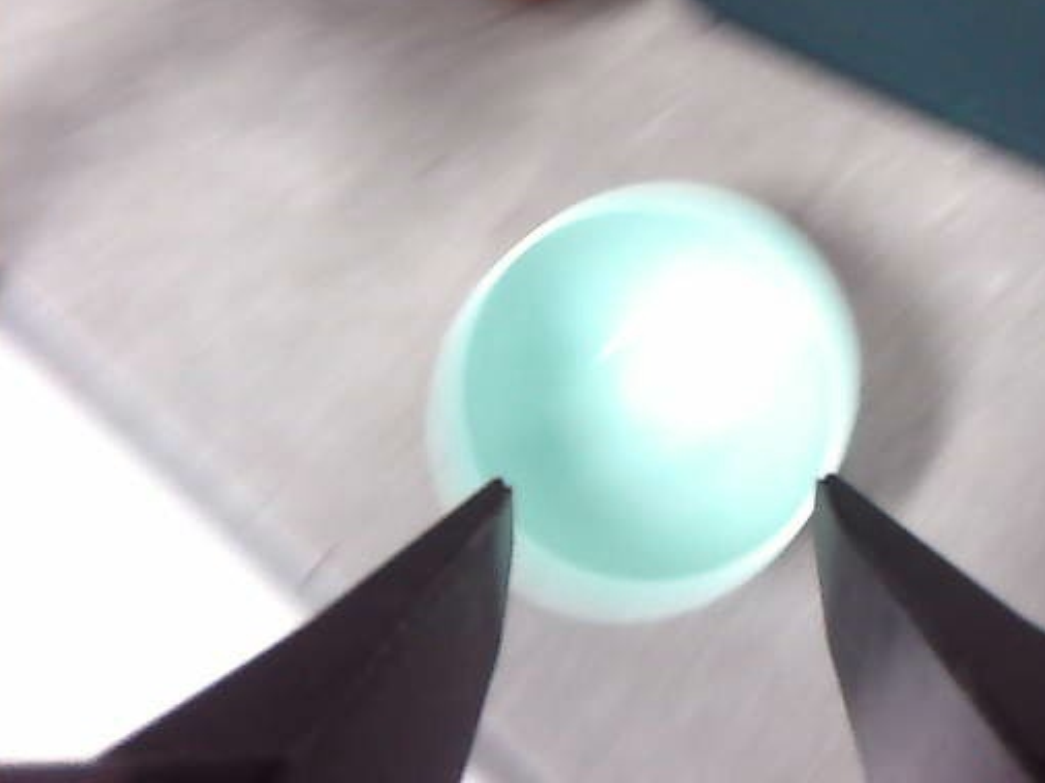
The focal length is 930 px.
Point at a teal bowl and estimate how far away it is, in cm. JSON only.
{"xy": [649, 368], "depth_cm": 32.2}
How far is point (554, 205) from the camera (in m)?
0.353
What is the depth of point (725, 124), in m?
0.343
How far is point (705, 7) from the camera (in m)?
0.358
